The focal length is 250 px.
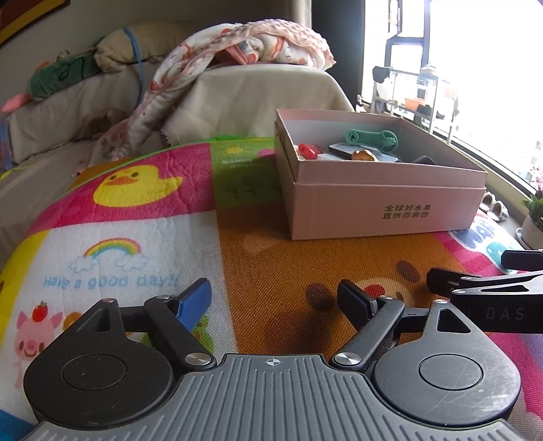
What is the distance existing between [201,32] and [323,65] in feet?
1.025

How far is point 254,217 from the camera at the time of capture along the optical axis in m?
0.232

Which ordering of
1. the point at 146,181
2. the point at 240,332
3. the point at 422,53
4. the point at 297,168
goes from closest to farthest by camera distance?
1. the point at 240,332
2. the point at 297,168
3. the point at 146,181
4. the point at 422,53

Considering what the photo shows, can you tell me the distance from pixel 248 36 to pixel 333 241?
1.345ft

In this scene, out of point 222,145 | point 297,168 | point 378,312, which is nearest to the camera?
point 378,312

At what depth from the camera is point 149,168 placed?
32.9 cm

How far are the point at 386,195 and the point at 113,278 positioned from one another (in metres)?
0.220

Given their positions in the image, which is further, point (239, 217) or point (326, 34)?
point (326, 34)

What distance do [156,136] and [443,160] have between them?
18.72 inches

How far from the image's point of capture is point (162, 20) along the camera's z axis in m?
0.810

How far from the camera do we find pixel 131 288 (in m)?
0.158

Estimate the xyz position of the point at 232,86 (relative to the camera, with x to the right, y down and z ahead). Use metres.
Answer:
(-0.067, -0.237, 0.391)

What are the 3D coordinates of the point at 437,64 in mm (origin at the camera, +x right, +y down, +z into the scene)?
(1631, -1572, 1729)

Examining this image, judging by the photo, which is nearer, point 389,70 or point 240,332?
point 240,332

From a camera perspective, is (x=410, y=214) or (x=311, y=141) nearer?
(x=410, y=214)

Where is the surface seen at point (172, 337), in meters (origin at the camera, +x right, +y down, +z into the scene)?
(-0.031, 0.036, 0.069)

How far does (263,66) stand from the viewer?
0.393 m

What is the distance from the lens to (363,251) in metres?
0.194

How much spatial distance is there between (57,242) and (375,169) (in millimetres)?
298

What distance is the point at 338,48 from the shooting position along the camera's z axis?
0.804 meters

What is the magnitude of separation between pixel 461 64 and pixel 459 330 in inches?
104.21

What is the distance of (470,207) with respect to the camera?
0.649 feet

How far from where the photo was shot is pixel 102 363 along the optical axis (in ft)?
0.163
